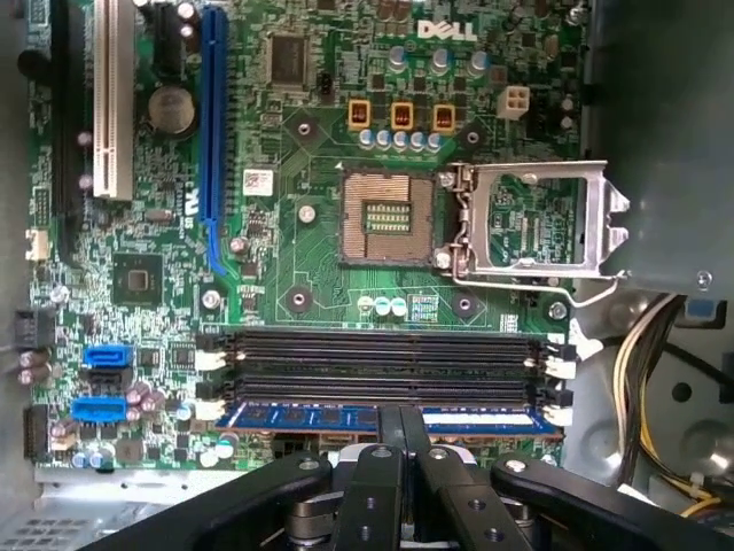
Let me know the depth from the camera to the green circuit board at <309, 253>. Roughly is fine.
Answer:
~20 cm
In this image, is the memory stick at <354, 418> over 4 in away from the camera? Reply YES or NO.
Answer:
YES
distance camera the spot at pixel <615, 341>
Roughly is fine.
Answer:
~21 cm
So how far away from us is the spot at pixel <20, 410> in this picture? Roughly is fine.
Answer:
~20 cm
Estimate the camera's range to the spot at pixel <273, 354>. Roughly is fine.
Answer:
~20 cm
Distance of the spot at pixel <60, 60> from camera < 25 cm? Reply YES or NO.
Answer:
YES
